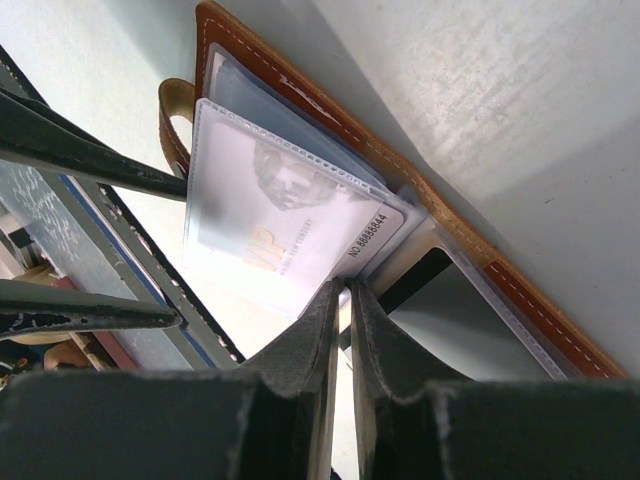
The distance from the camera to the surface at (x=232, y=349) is 12.2 in.
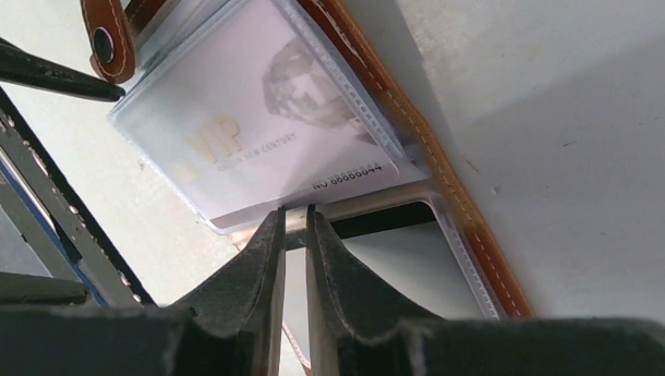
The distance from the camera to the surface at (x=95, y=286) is 12.6 in.
